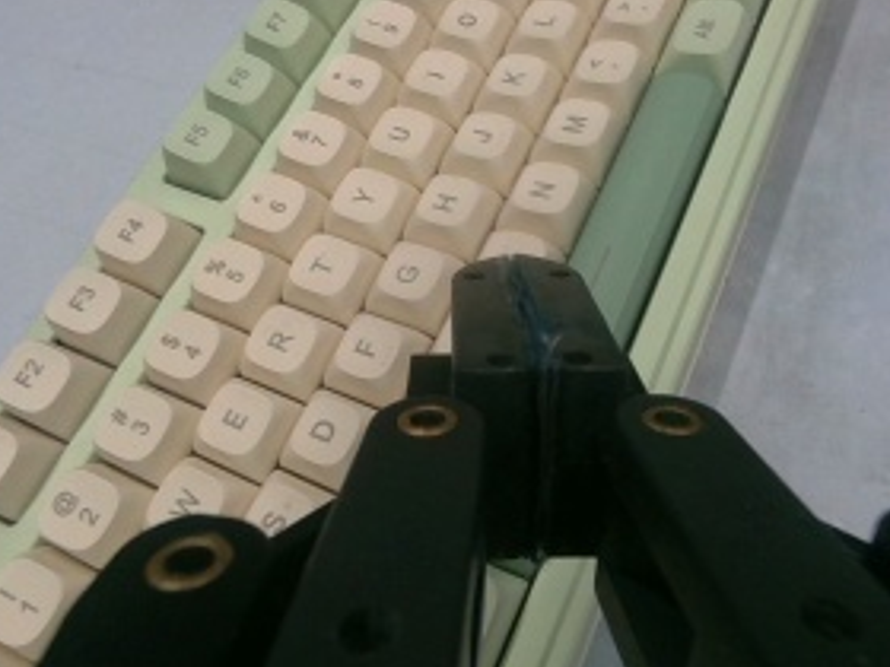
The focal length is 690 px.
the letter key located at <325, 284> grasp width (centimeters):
1.7
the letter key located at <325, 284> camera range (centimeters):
14.8
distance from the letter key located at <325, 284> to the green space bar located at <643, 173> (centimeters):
7.2
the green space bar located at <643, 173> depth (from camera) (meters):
0.147
